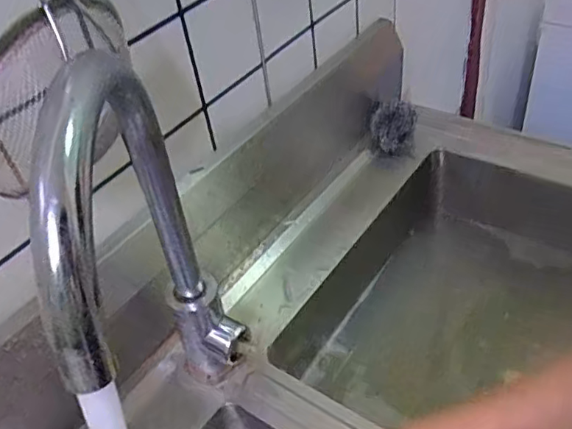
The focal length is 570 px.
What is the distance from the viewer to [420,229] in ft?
2.90

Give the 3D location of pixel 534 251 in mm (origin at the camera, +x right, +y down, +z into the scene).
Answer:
(353, 52, 801)

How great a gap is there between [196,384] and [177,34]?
0.33 meters

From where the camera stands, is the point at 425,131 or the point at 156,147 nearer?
the point at 156,147

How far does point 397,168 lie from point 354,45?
0.19m

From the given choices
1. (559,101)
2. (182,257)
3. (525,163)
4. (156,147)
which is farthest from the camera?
(559,101)

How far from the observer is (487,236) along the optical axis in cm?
84.9

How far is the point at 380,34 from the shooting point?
0.81 m

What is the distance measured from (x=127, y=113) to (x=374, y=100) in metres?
0.54

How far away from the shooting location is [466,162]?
0.78 m

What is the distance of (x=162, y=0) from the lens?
19.12 inches

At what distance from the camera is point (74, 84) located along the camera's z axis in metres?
0.26

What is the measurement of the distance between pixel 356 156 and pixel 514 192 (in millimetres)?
223

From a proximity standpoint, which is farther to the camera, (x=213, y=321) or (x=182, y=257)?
(x=213, y=321)

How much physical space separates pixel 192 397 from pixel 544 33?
120.5 cm

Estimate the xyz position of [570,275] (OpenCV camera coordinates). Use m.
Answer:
(0.389, 0.083, 0.772)

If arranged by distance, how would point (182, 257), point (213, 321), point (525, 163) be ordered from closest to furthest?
point (182, 257) → point (213, 321) → point (525, 163)

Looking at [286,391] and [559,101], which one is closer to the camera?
[286,391]

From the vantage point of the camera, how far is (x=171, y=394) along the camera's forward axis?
545 mm

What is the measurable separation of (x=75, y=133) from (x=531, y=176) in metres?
0.65

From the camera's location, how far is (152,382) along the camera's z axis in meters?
0.54

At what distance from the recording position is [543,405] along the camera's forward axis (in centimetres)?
33.7

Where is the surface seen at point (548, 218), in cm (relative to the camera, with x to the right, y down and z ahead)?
(35.8, 0.6, 77.2)
